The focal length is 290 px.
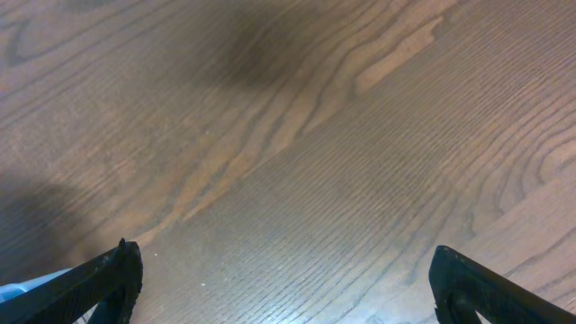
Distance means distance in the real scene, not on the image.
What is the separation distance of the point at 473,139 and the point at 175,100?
12.12 inches

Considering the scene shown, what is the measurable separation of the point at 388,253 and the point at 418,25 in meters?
0.237

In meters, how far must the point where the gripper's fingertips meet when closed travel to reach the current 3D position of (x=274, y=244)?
0.198

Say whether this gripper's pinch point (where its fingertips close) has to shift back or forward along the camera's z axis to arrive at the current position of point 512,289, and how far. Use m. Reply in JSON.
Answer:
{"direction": "back", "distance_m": 0.030}

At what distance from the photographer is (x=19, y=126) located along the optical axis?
12.11 inches

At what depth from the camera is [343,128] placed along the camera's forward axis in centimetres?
29.6

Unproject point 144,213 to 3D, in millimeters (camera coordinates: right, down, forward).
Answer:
(-143, 54, 294)

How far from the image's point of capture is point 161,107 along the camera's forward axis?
305 millimetres

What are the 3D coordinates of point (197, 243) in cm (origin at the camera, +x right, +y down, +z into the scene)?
(-8.7, 8.2, 29.0)

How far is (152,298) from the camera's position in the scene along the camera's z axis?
0.938 feet

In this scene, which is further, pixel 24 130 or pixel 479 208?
pixel 24 130

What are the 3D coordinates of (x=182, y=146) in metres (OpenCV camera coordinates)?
(-0.106, -0.015, 0.300)

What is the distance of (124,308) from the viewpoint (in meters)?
0.086

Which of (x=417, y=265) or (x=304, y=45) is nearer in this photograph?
(x=417, y=265)

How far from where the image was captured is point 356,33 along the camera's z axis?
30.6 centimetres

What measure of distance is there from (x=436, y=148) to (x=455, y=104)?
0.049 m

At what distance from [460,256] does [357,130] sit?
0.222 metres

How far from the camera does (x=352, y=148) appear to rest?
0.964 feet

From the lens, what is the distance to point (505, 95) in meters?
0.295

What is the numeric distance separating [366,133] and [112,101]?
268 millimetres

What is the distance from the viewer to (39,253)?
29.4 centimetres

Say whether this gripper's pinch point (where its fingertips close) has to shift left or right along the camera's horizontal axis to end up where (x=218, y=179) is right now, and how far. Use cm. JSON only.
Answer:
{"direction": "left", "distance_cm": 6.7}

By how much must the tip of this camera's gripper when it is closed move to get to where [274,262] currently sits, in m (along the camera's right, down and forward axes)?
(-0.011, 0.064, 0.190)

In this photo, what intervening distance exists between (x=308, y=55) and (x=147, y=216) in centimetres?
23.4

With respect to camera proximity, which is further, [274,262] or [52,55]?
[52,55]
